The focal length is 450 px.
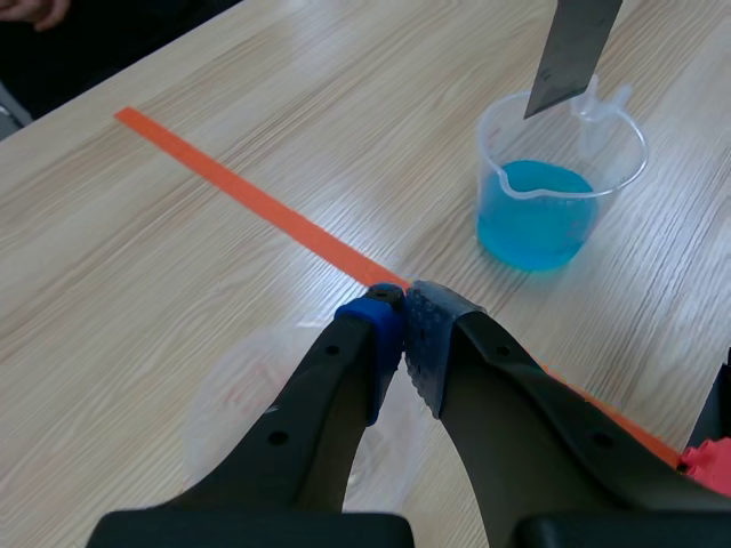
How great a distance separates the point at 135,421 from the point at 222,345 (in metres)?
0.07

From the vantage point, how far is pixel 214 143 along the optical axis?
0.41 metres

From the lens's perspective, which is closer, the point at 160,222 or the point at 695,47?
the point at 160,222

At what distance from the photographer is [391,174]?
0.37m

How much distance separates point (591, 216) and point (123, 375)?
0.30 meters

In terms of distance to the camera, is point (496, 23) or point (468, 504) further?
point (496, 23)

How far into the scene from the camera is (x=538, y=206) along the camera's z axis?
0.25 meters

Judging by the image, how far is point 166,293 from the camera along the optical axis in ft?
1.04

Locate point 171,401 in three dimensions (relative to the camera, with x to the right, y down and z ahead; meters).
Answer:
(-0.121, 0.073, 0.274)

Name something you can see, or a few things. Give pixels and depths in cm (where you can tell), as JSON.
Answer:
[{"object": "grey metal plate", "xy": [578, 45], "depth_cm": 20.5}, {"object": "empty clear beaker", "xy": [235, 395]}]

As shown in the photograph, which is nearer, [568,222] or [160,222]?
[568,222]

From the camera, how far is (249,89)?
44.7 centimetres

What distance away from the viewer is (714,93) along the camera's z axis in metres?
0.39

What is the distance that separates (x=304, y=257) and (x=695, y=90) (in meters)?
0.38

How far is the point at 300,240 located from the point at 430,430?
16.6 cm

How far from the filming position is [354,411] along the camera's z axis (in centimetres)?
8.4

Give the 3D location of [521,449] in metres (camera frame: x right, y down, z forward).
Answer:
(0.023, 0.025, 0.067)

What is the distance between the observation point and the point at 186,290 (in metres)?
0.32
